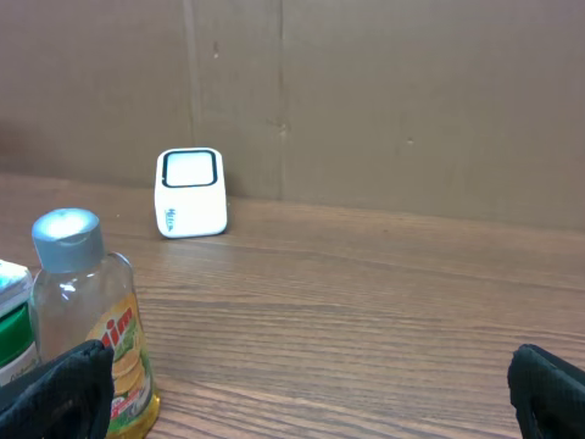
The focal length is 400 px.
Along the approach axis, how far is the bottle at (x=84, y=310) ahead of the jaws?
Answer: 10.2cm
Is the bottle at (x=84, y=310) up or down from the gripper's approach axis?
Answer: down
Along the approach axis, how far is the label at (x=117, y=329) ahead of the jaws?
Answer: 10.9cm
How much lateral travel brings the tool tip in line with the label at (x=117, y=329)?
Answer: left 11.9cm
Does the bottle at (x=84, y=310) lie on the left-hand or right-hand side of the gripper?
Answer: left
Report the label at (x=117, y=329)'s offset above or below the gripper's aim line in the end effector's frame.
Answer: down 8.4cm
